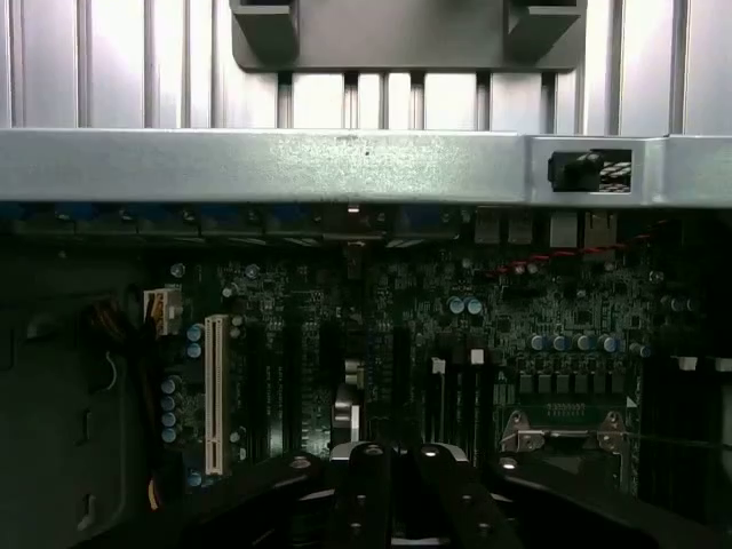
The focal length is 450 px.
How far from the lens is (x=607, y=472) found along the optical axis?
25.6cm

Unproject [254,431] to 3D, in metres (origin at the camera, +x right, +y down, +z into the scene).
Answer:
(-0.062, 0.085, 0.253)

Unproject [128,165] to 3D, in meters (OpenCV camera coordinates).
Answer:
(-0.054, -0.026, 0.101)

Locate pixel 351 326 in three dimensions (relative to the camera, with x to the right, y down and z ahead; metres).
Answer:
(-0.007, 0.026, 0.253)

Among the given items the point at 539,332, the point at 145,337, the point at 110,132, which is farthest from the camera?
the point at 539,332

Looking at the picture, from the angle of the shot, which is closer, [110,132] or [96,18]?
[110,132]

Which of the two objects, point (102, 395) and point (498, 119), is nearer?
point (102, 395)

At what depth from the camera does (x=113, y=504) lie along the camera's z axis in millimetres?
220

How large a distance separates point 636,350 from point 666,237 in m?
0.066

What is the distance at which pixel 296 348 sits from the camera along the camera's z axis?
0.253 m

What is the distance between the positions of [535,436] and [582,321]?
7.0 cm

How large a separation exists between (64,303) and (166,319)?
0.177ft

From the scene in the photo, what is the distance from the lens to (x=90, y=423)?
0.659ft

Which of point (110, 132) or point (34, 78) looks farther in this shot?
point (34, 78)

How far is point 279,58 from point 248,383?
190 millimetres

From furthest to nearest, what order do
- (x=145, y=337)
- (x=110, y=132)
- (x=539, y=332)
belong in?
(x=539, y=332)
(x=145, y=337)
(x=110, y=132)

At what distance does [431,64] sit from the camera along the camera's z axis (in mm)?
267

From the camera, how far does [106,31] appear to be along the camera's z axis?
267mm

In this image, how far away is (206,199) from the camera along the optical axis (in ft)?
0.336

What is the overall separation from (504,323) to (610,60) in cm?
17.5

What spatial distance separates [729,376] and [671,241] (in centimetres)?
8.1

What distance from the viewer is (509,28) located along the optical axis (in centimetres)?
25.4

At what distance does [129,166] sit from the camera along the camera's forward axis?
0.101 metres
